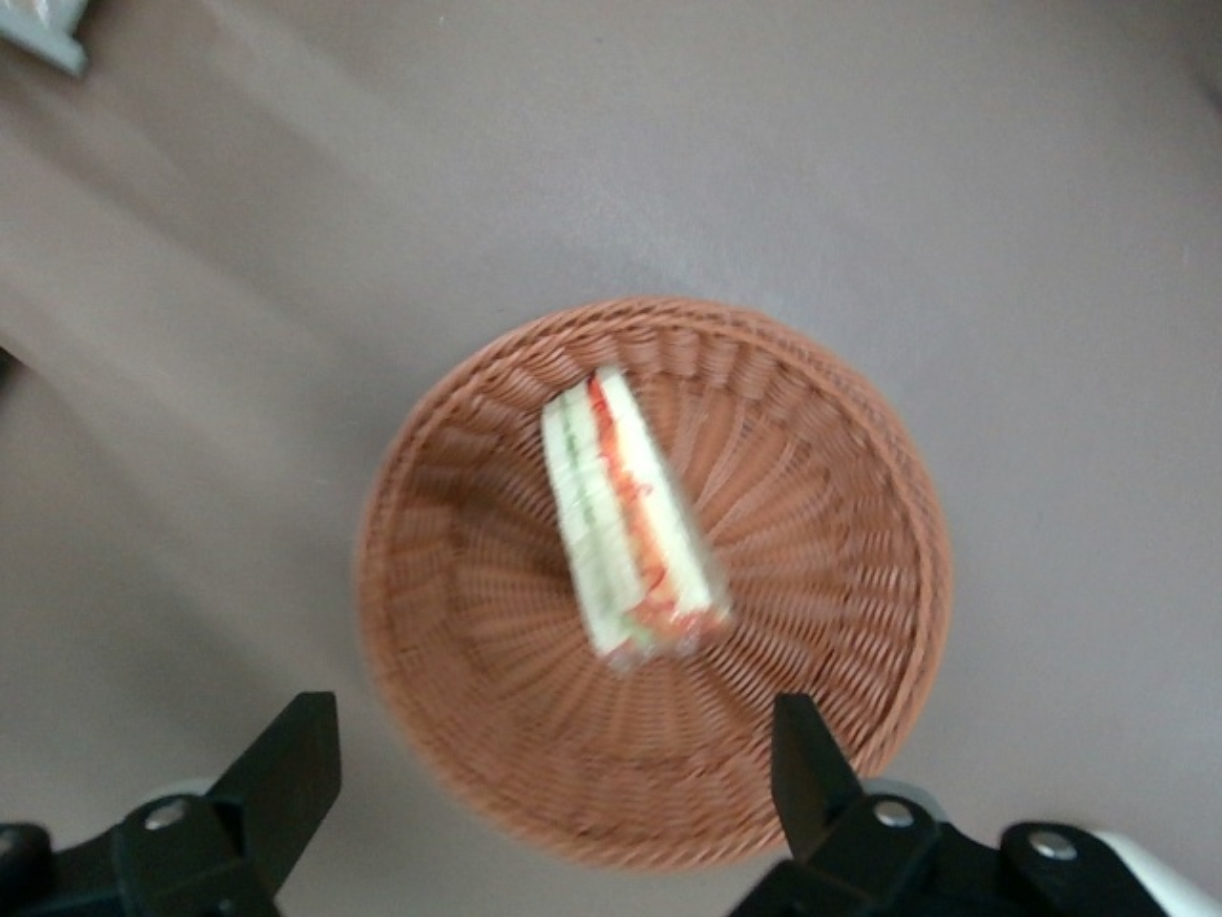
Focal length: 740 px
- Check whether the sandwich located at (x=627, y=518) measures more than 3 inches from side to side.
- no
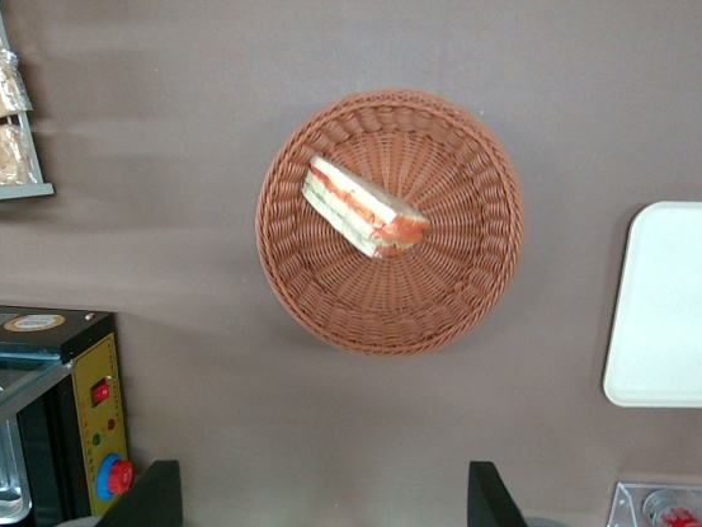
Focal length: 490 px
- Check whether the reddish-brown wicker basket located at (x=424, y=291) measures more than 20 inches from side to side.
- no
